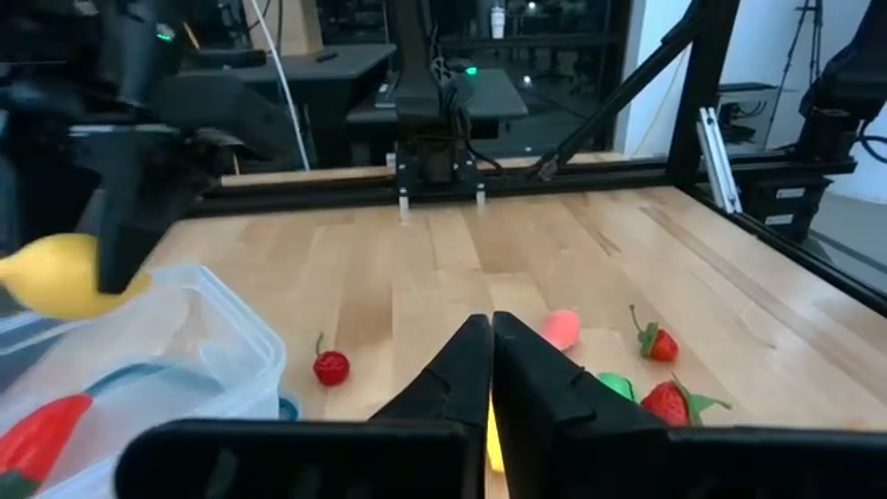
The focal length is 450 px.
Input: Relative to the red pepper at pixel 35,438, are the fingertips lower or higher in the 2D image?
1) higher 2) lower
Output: 1)
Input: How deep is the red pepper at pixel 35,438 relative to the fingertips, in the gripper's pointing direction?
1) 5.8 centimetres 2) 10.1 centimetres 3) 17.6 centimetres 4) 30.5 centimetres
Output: 2)
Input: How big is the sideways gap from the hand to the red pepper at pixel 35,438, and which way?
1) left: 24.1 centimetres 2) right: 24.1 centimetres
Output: 1)
